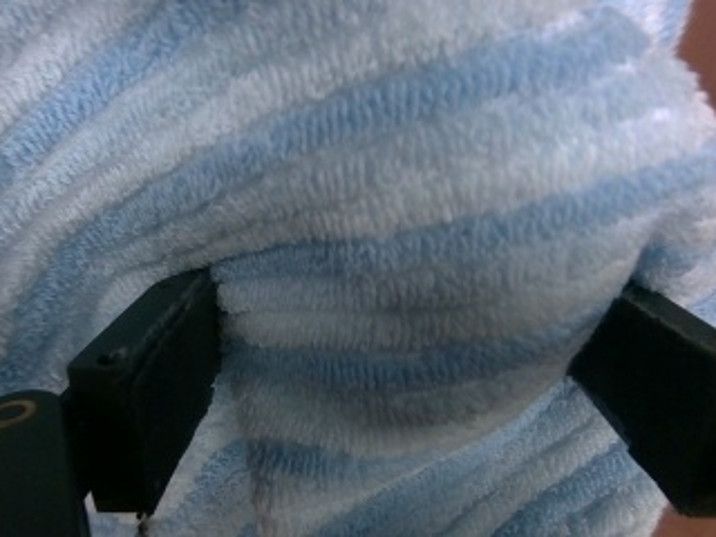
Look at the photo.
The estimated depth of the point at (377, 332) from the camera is 9 cm.
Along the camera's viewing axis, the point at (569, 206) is 8 cm out.
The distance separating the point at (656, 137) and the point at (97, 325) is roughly 11 cm.
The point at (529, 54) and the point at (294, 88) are 4 cm apart.
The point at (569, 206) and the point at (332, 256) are 4 cm apart.
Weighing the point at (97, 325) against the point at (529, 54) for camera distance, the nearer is the point at (529, 54).
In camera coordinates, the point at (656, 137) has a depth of 8 cm.
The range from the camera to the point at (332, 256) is 8 cm.
